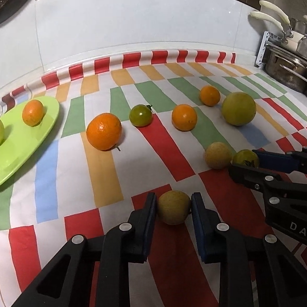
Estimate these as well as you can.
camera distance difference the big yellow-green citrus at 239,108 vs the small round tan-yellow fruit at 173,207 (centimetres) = 8
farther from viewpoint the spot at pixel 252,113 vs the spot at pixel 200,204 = spot at pixel 252,113
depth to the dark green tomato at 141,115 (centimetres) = 19
